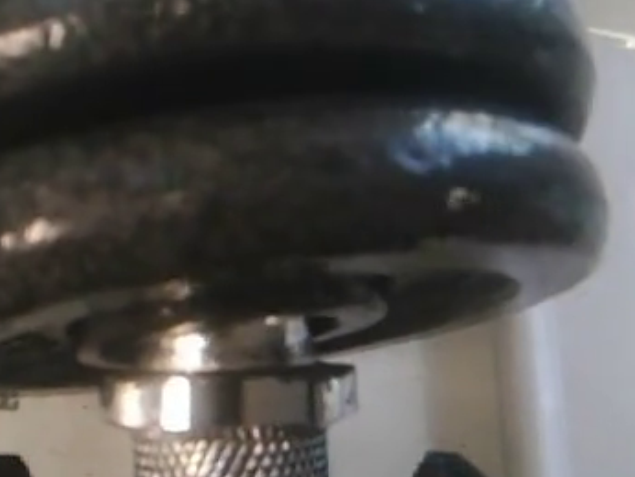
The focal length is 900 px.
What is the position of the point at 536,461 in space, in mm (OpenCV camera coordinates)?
(48, 50, 207)

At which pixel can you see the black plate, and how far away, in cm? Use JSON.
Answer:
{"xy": [199, 17], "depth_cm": 6.7}

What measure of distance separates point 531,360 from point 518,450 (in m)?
0.020

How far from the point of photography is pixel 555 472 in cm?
20.9

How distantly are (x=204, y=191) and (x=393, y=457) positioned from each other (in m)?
0.138

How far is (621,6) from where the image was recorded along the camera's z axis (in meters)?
0.241

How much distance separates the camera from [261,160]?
0.217 feet

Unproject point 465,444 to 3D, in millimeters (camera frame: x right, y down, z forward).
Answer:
(32, 45, 200)

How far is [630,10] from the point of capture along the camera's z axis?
24.3 cm

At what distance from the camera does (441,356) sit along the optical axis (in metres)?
0.201

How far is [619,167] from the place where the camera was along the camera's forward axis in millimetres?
234

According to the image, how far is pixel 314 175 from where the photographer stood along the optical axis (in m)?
0.067

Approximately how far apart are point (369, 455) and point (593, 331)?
0.067 m

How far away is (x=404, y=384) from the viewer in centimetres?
19.5
